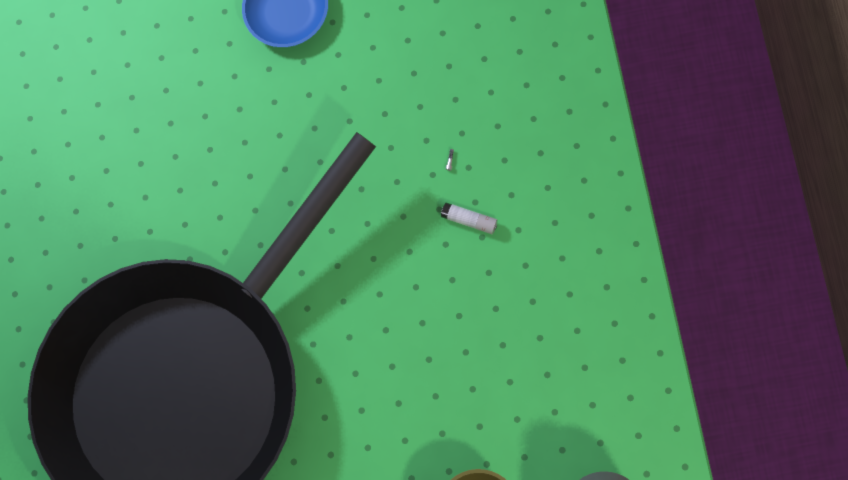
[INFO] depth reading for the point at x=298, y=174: 1.4 m.
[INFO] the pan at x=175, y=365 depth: 1.3 m.
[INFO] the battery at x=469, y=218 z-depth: 1.3 m.
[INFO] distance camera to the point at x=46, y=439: 1.3 m.
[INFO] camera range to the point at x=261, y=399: 1.3 m.
